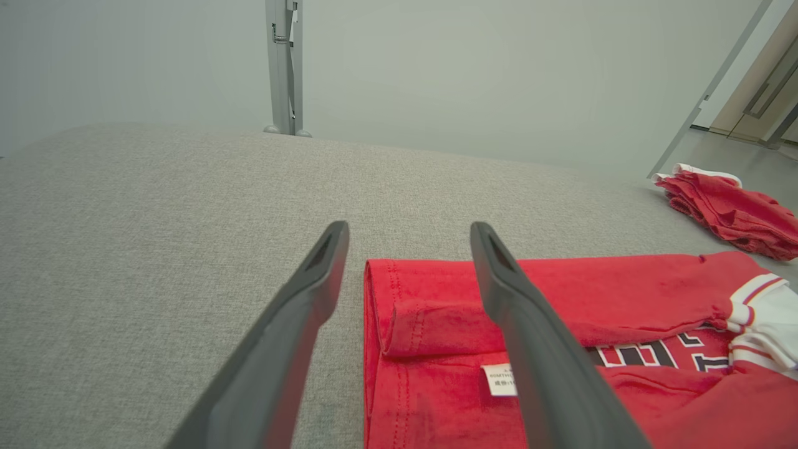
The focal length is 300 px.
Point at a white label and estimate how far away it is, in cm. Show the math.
Position in the image: (497, 371)
Edges: (495, 365), (504, 395)
Size in pixels = sqrt((504 - 495)^2 + (395 - 365)^2) = 31 px
Real size ≈ 1.5 cm
Distance = focal length * real size / size in pixels = 300 * 1.5 / 31 = 14.5 cm
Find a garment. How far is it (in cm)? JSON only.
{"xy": [682, 301], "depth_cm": 23.3}
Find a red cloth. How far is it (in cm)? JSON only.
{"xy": [719, 197], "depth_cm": 37.4}
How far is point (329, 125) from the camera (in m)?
0.683
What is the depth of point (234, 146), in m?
0.343
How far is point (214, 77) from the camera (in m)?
0.589
